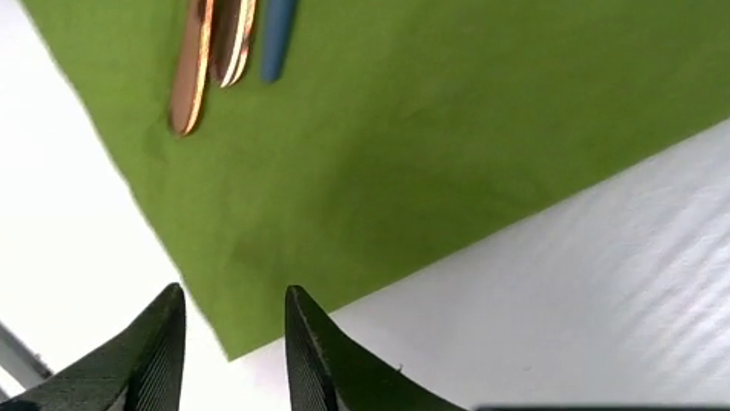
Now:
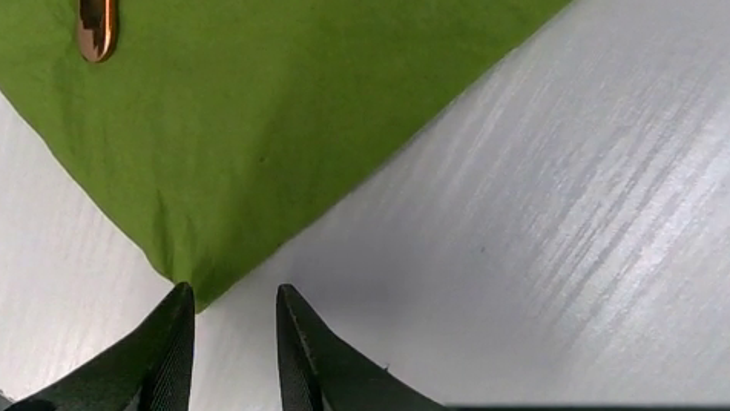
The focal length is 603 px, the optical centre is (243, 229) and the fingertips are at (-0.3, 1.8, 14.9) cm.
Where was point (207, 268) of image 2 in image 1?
[249, 327]
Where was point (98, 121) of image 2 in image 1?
[176, 185]
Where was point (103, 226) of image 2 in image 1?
[170, 272]
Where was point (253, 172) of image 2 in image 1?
[299, 258]
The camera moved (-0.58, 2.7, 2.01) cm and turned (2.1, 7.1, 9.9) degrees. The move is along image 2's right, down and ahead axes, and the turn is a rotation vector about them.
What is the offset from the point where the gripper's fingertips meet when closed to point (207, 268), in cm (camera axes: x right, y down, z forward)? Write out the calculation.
Same point in image 1: (249, 327)
Lens distortion: small
Without the rotation = (249, 327) rotated by (-2.1, -7.1, -9.9) degrees = (193, 354)
Parallax in y = 354 - 268 = 86 px
Pixels from centre = 354 - 229 = 125 px
Depth = (focal length * move down - pixels from centre * move ahead) / parallax = (603 * 2.7 - 125 * 2.01) / 86 = (1628.1 - 251.25) / 86 = 1376.85 / 86 = 16.0 cm
Right of the camera = (x - centre x) * depth / focal length = (207 - 243) * 16.0 / 603 = -1.0 cm
Down from the camera = (y - centre y) * depth / focal length = (268 - 229) * 16.0 / 603 = 1.0 cm
Offset = (right, down, depth) - fingertips = (-1.0, 1.0, 16.0) - (-0.3, 1.8, 14.9) = (-0.7, -0.8, 1.1) cm
Would the fingertips close on that exact spot? maybe
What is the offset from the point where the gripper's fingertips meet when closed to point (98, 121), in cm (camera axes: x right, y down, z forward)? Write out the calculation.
Same point in image 1: (176, 185)
Lens distortion: small
Without the rotation = (176, 185) rotated by (-2.1, -7.1, -9.9) degrees = (95, 225)
Parallax in y = 225 - 121 = 104 px
Pixels from centre = 225 - 229 = -4 px
Depth = (focal length * move down - pixels from centre * move ahead) / parallax = (603 * 2.7 - (-4) * 2.01) / 104 = (1628.1 - (-8.04)) / 104 = 1636.14 / 104 = 15.7 cm
Right of the camera = (x - centre x) * depth / focal length = (98 - 243) * 15.7 / 603 = -3.8 cm
Down from the camera = (y - centre y) * depth / focal length = (121 - 229) * 15.7 / 603 = -2.8 cm
Offset = (right, down, depth) - fingertips = (-3.8, -2.8, 15.7) - (-0.3, 1.8, 14.9) = (-3.5, -4.6, 0.8) cm
Would the fingertips close on that exact spot? no
